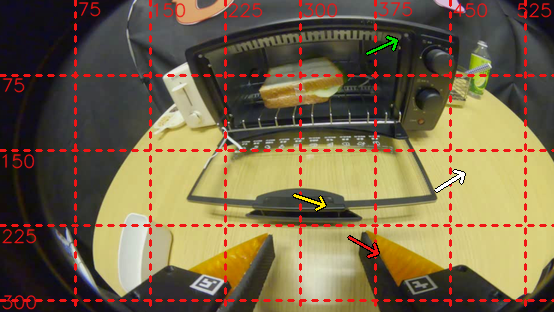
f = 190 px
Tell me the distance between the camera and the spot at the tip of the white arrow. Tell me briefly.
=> Estimated at 151 mm.
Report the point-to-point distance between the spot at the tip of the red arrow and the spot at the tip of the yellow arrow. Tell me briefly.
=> Just about 67 mm.
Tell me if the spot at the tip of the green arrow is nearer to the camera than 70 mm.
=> No
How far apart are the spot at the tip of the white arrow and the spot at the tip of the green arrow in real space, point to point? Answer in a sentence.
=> That's roughly 204 mm.
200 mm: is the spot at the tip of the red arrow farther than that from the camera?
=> No
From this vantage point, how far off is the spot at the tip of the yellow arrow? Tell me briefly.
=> 152 mm.
